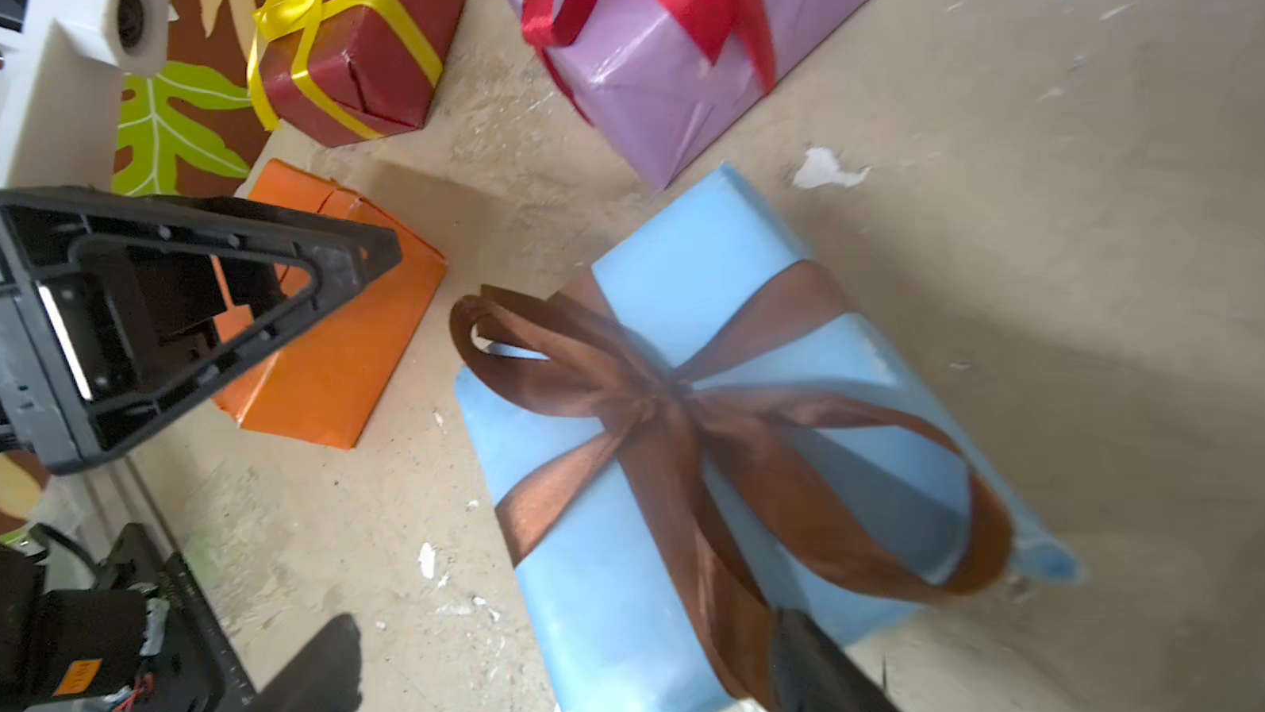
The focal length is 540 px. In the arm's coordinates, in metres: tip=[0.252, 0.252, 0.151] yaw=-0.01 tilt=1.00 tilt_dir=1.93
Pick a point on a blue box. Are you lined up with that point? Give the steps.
Blue box: at (632, 675)
Where the gripper would land if lowered vertically: (678, 633)
Offset right in the picture ≈ -0.015 m
Offset up in the picture ≈ -0.010 m
Picture right, in the arm's axes = (cos(yaw), sin(yaw)) = (cos(-0.01), sin(-0.01)) = (1.000, -0.010)
Picture up, in the arm's axes = (-sin(yaw), cos(yaw)) = (0.010, 1.000)
Move = offset right × picture right + offset up × picture up = -0.015 × (1.000, -0.010) + (-0.010) × (0.010, 1.000) = (-0.015, -0.010) m
Target = tip + move = (0.252, 0.252) + (-0.015, -0.010) = (0.237, 0.242) m
Distance to move = √((-0.015)² + (-0.010)²) = 0.018 m
Lined up (within 0.02 m)? 0.018 < 0.02, so yes
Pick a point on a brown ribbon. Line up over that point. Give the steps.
Brown ribbon: at (669, 421)
Where the gripper would land if lowered vertically: (678, 633)
Offset right in the picture ≈ 0.003 m
Offset up in the picture ≈ 0.052 m
Picture right, in the arm's axes = (cos(yaw), sin(yaw)) = (cos(-0.01), sin(-0.01)) = (1.000, -0.010)
Picture up, in the arm's axes = (-sin(yaw), cos(yaw)) = (0.010, 1.000)
Move = offset right × picture right + offset up × picture up = 0.003 × (1.000, -0.010) + 0.052 × (0.010, 1.000) = (0.004, 0.052) m
Target = tip + move = (0.252, 0.252) + (0.004, 0.052) = (0.256, 0.304) m
Distance to move = √(0.004² + 0.052²) = 0.052 m
Lined up to begin with (within 0.02 m)? 0.052 ≥ 0.02, so no
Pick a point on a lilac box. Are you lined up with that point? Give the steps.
Lilac box: at (658, 100)
Where the gripper would land if lowered vertically: (678, 633)
Offset right in the picture ≈ 0.001 m
Offset up in the picture ≈ 0.202 m
Picture right, in the arm's axes = (cos(yaw), sin(yaw)) = (cos(-0.01), sin(-0.01)) = (1.000, -0.010)
Picture up, in the arm's axes = (-sin(yaw), cos(yaw)) = (0.010, 1.000)
Move = offset right × picture right + offset up × picture up = 0.001 × (1.000, -0.010) + 0.202 × (0.010, 1.000) = (0.003, 0.202) m
Target = tip + move = (0.252, 0.252) + (0.003, 0.202) = (0.255, 0.454) m
Distance to move = √(0.003² + 0.202²) = 0.202 m
Lined up (within 0.02 m)? 0.202 ≥ 0.02, so no
